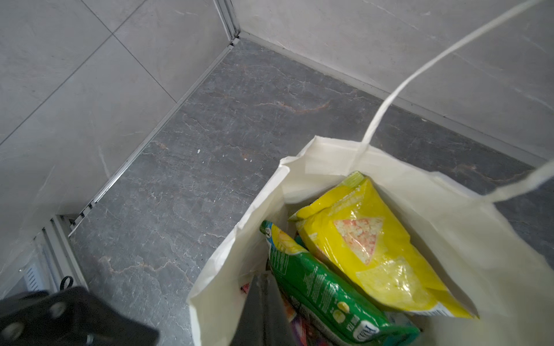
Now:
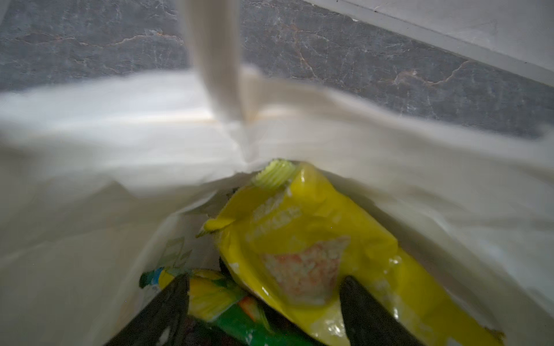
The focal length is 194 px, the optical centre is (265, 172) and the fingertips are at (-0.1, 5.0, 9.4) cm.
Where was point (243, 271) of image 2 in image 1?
[318, 236]
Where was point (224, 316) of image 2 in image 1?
[303, 254]
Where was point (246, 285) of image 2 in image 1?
[317, 248]
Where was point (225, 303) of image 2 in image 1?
[303, 252]
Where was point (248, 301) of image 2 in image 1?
[315, 257]
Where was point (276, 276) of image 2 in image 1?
[341, 232]
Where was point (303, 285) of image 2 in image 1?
[354, 241]
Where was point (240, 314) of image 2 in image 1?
[312, 260]
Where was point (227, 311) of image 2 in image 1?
[305, 253]
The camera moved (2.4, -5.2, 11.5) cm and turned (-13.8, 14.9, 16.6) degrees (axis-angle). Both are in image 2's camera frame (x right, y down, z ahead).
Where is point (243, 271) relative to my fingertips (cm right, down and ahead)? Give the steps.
In image 1: (318, 236)
Lens distortion: small
Corrected for the turn = (318, 236) rotated by (13.8, -14.9, -16.6) degrees = (274, 177)
Parallax in y = 177 - 271 = -94 px
Pixels from centre = 177 - 172 = 5 px
Depth = (focal length × move down - pixels from centre × move ahead) / parallax = (194 × (-5.2) - 5 × 11.5) / (-94) = (-1008.8 - 57.5) / (-94) = -1066.3 / (-94) = 11.3 cm
Right of the camera ≈ -1.3 cm
Down from the camera ≈ 5.4 cm
From the fingertips = (right, down, depth) - fingertips = (-1.3, 5.4, 11.3) - (-0.1, 5.0, 9.4) = (-1.2, 0.4, 1.9) cm
Between the fingers? no
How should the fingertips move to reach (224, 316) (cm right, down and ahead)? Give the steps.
In image 1: (303, 254)
Lens distortion: small
Corrected for the turn = (303, 254) rotated by (13.8, -14.9, -16.6) degrees = (265, 196)
Parallax in y = 196 - 316 = -120 px
Pixels from centre = 196 - 172 = 24 px
Depth = (focal length × move down - pixels from centre × move ahead) / parallax = (194 × (-5.2) - 24 × 11.5) / (-120) = (-1008.8 - 276) / (-120) = -1284.8 / (-120) = 10.7 cm
Right of the camera ≈ -2.3 cm
Down from the camera ≈ 7.4 cm
From the fingertips = (right, down, depth) - fingertips = (-2.3, 7.4, 10.7) - (-0.1, 5.0, 9.4) = (-2.2, 2.4, 1.3) cm
Between the fingers? no
